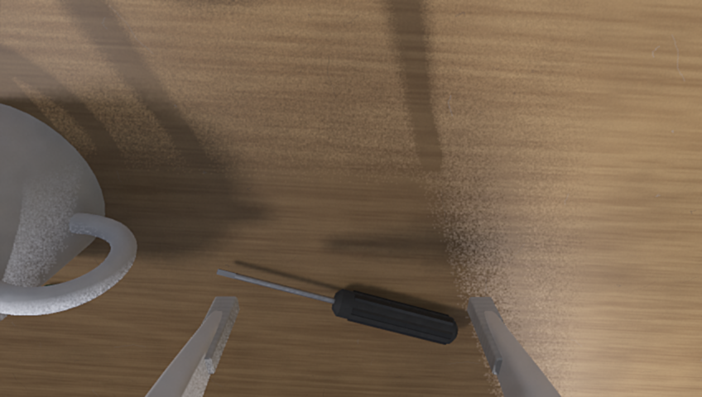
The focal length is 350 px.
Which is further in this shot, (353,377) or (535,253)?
(353,377)

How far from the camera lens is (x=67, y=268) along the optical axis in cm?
20.6

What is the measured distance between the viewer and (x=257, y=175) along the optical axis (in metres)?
0.174

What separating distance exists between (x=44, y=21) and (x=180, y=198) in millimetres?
90

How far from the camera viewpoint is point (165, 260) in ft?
0.660

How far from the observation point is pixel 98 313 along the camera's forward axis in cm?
22.3

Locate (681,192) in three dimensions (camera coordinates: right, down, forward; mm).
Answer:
(163, -3, 173)

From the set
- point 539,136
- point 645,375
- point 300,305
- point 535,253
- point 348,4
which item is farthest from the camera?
point 645,375

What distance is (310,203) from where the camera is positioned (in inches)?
7.13

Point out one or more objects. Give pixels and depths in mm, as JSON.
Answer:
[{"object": "screwdriver", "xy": [375, 311], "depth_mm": 197}]

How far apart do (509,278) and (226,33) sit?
191 mm

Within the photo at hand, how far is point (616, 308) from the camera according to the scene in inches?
8.29

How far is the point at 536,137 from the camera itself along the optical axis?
16.2 cm

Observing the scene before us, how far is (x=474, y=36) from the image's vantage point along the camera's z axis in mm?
143

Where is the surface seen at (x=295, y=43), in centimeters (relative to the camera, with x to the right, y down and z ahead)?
(-2.3, -6.4, 14.5)

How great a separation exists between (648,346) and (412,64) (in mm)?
238

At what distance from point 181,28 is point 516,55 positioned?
0.454ft
